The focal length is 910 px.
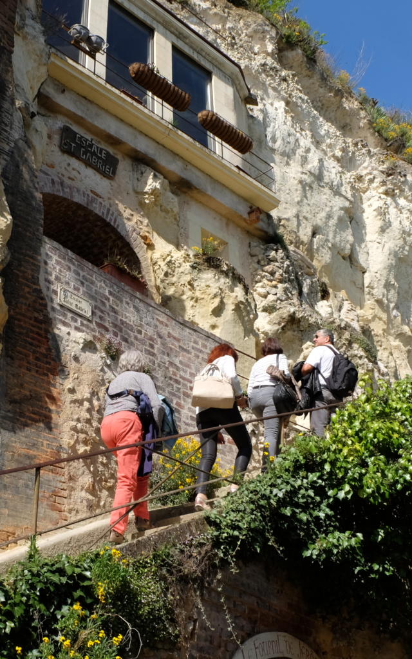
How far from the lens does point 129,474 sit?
816 centimetres

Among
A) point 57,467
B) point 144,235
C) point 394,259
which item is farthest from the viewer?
point 394,259

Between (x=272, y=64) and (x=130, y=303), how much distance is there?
11.8 metres

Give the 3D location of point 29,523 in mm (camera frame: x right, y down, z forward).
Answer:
(-1802, 1986, 9328)

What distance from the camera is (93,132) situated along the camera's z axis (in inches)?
607

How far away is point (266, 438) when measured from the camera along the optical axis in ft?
31.7

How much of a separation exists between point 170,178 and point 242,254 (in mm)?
2173

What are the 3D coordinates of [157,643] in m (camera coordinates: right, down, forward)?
(-0.40, 2.56, 7.42)

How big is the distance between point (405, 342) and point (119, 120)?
9.49m

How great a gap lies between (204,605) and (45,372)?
3666 millimetres

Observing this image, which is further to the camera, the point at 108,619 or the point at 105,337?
the point at 105,337

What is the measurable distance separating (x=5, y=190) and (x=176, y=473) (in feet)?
13.2

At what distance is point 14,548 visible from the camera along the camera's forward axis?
28.9 feet

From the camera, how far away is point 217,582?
8.22 m

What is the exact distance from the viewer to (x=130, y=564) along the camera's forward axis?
297 inches

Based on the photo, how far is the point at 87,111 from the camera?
15297 mm

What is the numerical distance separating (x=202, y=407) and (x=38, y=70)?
20.3ft

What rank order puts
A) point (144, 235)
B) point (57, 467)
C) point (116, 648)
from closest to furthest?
point (116, 648), point (57, 467), point (144, 235)

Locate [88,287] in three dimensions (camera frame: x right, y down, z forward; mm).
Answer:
(-1510, -542, 11719)

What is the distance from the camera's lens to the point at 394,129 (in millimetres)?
25797

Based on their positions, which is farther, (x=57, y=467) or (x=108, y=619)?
(x=57, y=467)

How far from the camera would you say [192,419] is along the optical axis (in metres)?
12.7
